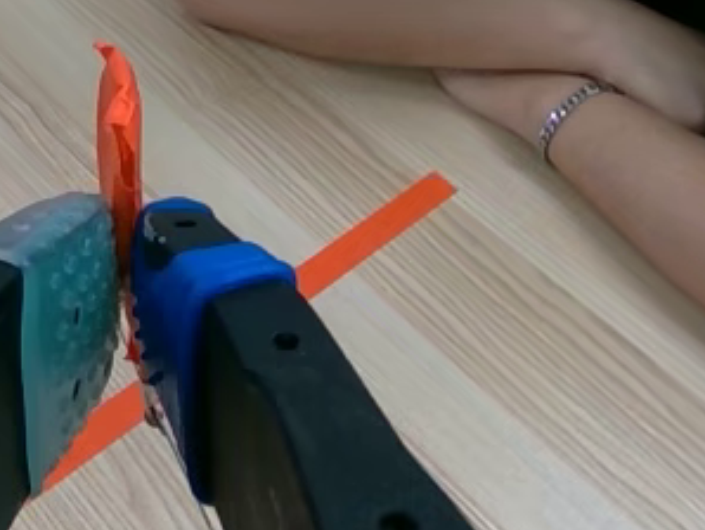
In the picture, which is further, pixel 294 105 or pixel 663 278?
pixel 294 105

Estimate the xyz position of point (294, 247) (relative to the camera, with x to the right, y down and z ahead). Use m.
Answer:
(-0.034, -0.010, 0.522)

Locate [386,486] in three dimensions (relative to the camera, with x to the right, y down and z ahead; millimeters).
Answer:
(2, 17, 73)

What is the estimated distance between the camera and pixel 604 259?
21.27 inches

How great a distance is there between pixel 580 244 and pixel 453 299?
85mm

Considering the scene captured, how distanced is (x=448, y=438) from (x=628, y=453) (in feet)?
0.283

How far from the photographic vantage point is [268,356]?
88 mm

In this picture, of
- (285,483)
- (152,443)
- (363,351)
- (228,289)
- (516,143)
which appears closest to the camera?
(285,483)

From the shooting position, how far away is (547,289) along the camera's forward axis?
1.721ft

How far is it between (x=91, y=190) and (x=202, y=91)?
0.343ft

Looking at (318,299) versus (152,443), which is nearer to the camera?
(152,443)

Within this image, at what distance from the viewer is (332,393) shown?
0.273 feet

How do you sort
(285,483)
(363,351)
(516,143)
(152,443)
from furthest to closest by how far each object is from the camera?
(516,143)
(363,351)
(152,443)
(285,483)

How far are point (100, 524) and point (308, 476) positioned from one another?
380mm

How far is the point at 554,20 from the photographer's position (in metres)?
0.543

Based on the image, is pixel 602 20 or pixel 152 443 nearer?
pixel 152 443

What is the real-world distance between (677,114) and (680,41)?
0.044 metres

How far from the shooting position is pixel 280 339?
9.2 centimetres

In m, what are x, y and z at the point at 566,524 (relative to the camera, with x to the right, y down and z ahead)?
(0.097, 0.119, 0.451)

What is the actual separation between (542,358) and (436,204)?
0.109 m

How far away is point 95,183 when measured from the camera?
0.533 meters

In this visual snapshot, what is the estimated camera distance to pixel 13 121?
1.817 feet

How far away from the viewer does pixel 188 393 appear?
10.5 centimetres
